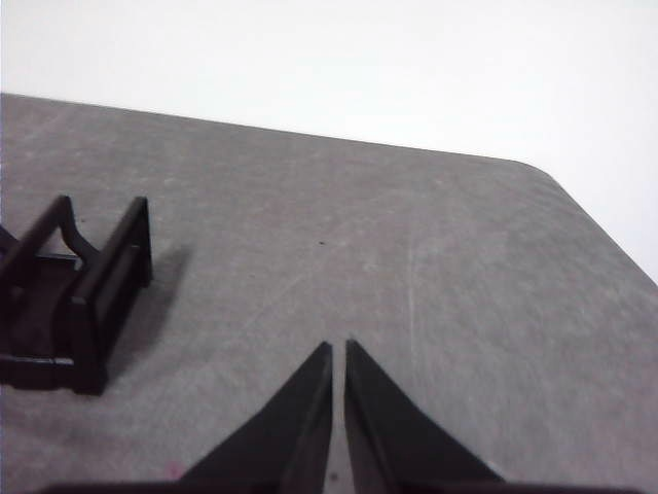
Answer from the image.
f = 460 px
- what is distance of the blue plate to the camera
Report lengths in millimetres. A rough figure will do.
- I can't spot any blue plate.
- How much distance separates the camera from the rack? Report lengths in millimetres. A rough figure will do.
- It's roughly 249 mm from the lens.
